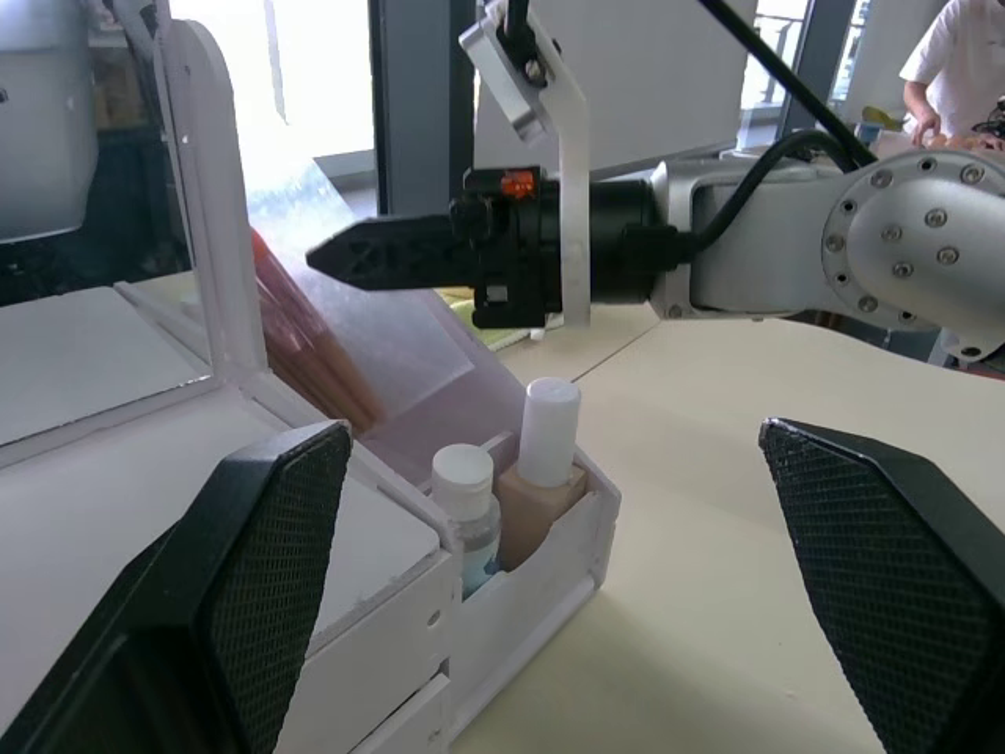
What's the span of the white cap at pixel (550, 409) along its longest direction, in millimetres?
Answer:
47
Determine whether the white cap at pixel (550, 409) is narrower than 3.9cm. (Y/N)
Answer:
Y
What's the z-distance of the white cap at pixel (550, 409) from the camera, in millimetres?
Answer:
262
